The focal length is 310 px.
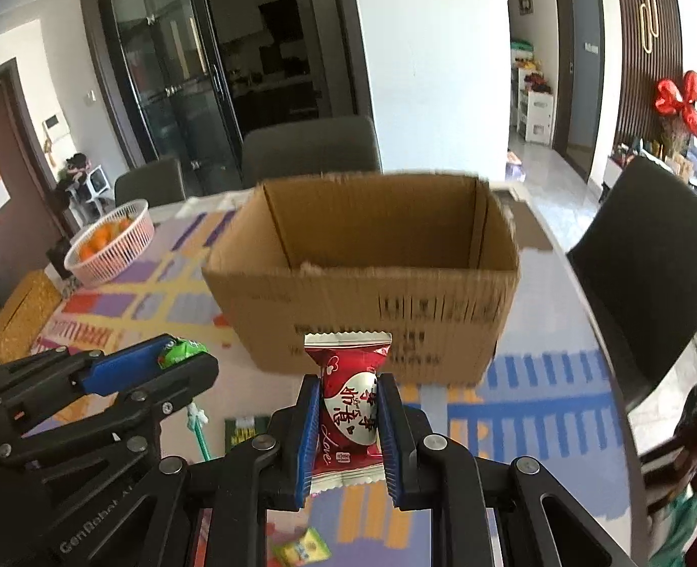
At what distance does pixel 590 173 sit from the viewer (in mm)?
1962

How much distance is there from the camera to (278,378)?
320 mm

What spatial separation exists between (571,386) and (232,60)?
166.37 inches

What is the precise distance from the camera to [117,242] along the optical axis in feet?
1.66

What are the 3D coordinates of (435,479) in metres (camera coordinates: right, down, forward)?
(0.022, 0.049, 0.065)

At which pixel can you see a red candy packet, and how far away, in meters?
(347,407), 0.105 meters

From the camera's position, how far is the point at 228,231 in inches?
10.36

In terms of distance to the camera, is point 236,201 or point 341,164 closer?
point 236,201

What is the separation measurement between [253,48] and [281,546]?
4.14 metres

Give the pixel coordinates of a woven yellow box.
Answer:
(23, 316)

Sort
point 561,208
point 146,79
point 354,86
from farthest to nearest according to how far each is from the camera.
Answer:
point 561,208 → point 146,79 → point 354,86

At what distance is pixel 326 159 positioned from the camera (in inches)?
29.13

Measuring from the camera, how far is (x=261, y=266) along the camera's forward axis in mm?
328

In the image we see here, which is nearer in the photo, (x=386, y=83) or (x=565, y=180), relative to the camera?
(x=386, y=83)

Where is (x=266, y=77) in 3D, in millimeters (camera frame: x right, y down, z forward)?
(-961, -2435, 2998)

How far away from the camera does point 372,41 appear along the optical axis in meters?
0.98

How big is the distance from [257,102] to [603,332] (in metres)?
3.67

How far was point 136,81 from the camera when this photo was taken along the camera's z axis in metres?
1.27

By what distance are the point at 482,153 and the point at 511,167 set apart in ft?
2.09
